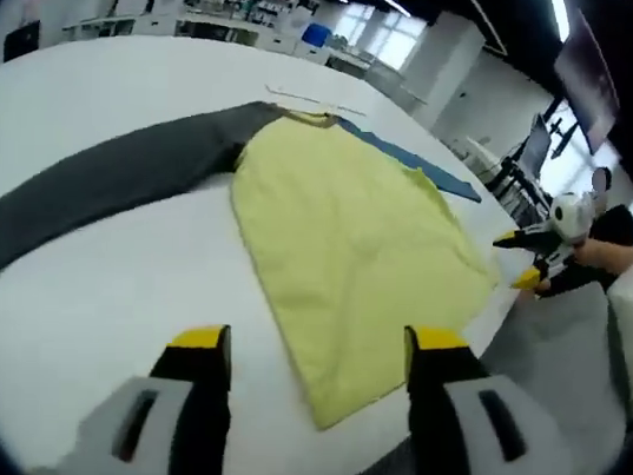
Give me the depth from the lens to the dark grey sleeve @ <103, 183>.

~16.4 centimetres

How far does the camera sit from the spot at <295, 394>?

~13.7 centimetres

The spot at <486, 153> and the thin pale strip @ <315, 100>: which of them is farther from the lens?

the spot at <486, 153>

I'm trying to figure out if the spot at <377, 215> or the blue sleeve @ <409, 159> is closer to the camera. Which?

the spot at <377, 215>

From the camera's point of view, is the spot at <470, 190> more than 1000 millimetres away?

nope

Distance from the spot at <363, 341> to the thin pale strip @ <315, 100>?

~53.3 centimetres

